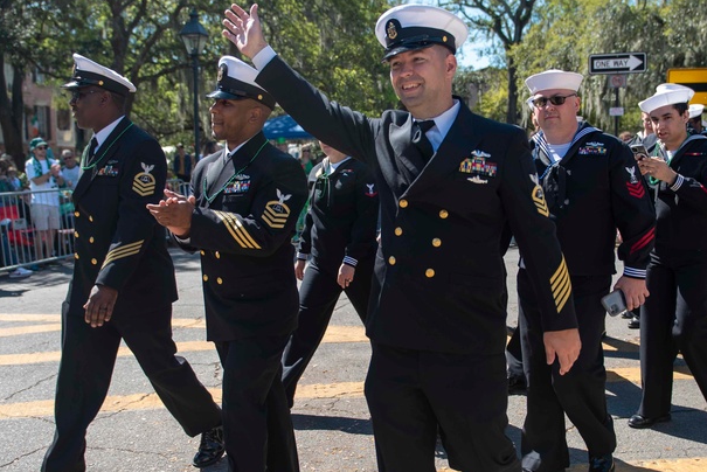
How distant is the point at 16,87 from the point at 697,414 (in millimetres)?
32085

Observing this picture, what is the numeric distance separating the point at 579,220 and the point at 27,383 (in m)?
4.46

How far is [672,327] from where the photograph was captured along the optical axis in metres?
4.89

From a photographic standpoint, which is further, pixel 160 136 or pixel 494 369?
pixel 160 136

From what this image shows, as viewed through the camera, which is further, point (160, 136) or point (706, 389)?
point (160, 136)

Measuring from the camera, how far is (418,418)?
115 inches

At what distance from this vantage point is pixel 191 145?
39.0 metres

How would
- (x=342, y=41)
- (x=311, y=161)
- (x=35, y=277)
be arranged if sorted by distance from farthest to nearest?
(x=342, y=41)
(x=311, y=161)
(x=35, y=277)

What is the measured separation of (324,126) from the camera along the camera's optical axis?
3.05 meters

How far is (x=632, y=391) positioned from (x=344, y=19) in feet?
83.9

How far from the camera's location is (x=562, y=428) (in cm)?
416

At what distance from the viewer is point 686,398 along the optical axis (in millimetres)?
5616

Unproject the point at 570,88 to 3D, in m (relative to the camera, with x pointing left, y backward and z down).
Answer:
(-1.12, -4.18, -0.76)

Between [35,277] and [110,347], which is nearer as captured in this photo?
[110,347]

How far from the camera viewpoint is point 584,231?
13.4 ft

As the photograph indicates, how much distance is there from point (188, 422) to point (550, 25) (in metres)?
27.7

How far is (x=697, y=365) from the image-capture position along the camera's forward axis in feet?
16.1

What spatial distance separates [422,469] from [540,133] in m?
2.22

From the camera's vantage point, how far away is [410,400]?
9.54 feet

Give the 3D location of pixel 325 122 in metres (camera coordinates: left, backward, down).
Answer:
(0.10, -3.05, -0.42)

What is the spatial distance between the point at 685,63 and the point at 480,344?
69.1ft

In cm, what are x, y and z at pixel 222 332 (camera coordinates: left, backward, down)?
(57, -365, 43)

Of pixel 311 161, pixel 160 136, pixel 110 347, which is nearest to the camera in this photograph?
pixel 110 347
